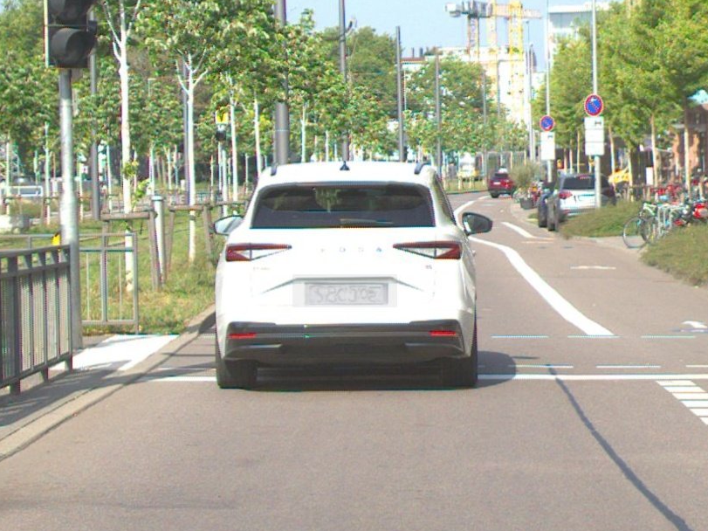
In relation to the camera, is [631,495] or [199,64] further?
[199,64]

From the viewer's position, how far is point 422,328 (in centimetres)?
1954

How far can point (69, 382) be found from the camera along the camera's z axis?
21046 mm

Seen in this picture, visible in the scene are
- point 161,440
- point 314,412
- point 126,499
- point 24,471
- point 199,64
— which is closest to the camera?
point 126,499

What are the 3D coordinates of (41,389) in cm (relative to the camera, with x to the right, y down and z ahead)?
(-208, 82, 2001)

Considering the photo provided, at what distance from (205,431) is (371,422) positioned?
1.03 m

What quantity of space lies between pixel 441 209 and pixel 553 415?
2095mm

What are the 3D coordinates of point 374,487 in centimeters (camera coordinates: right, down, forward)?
(10, 103, 1402)

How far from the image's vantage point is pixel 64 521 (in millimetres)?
12775

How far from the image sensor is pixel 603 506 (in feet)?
43.2

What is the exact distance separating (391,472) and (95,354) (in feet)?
28.8

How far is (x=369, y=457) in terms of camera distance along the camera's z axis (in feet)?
50.8

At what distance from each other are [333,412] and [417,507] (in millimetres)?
5294

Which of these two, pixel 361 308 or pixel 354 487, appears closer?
pixel 354 487

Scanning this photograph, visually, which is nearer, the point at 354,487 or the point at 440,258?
the point at 354,487

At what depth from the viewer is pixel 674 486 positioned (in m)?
14.1

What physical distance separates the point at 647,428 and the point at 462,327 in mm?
2628

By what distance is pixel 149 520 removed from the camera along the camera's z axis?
1275cm

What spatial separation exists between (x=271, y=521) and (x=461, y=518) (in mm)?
811

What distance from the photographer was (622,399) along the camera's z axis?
63.5ft

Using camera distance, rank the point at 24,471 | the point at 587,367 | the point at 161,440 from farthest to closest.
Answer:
the point at 587,367, the point at 161,440, the point at 24,471

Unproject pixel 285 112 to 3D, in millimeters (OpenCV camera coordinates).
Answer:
(-1515, -3323, 65401)

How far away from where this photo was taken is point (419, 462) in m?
15.2
